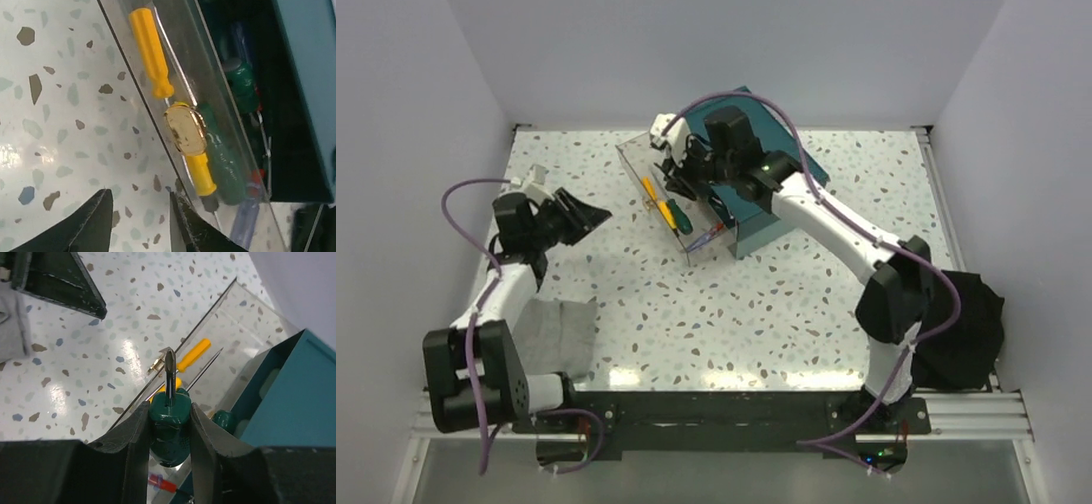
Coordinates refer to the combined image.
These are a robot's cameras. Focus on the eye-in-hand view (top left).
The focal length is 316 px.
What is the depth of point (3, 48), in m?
0.25
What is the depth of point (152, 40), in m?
0.23
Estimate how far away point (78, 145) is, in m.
0.29
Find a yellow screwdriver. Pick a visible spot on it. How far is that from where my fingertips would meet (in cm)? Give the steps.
Where the fingertips would meet: at (140, 197), depth ~ 14.8 cm
Yellow screwdriver: at (151, 50), depth ~ 23.4 cm
Forward = object depth - fingertip depth = 23.4 - 14.8 = 8.6 cm
Right of the fingertips ~ 0.3 cm
Down from the fingertips ~ -9.5 cm
Straight-line distance = sqrt(forward**2 + right**2 + down**2) = sqrt(8.6**2 + 0.3**2 + (-9.5)**2) = 12.8 cm
